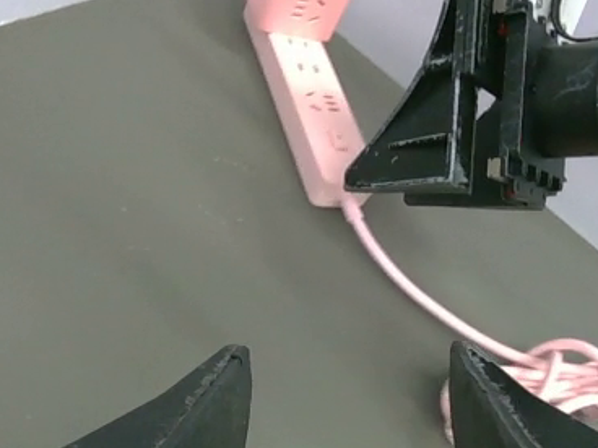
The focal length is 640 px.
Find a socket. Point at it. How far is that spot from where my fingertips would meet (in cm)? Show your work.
Where the fingertips would meet: at (347, 358), depth ≈ 14.9 cm
Socket: at (322, 130), depth ≈ 42.5 cm
Forward = object depth − fingertip depth = 42.5 − 14.9 = 27.6 cm
Right of the fingertips ≈ -1.5 cm
Down from the fingertips ≈ -11.7 cm
Total distance = √(forward² + right² + down²) = √(27.6² + (-1.5)² + (-11.7)²) = 30.0 cm
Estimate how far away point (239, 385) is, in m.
0.13
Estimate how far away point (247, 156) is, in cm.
42.3
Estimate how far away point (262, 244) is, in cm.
38.4
